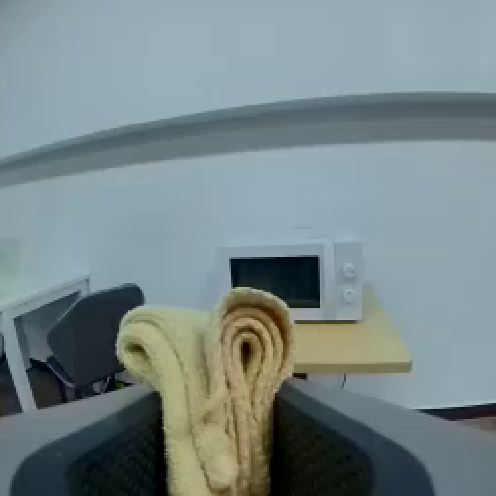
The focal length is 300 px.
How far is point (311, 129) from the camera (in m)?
1.218
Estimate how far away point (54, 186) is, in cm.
169.8
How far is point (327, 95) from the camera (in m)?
1.031
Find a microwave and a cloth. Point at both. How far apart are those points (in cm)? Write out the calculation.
Microwave: at (317, 277), depth ≈ 85.1 cm
Cloth: at (216, 368), depth ≈ 8.9 cm
Difference across the image ≈ 28.2 cm
Depth difference = 85.1 - 8.9 = 76.2 cm
Total distance = √(difference across the image² + depth difference²) = √(28.2² + 76.2²) = 81.3 cm
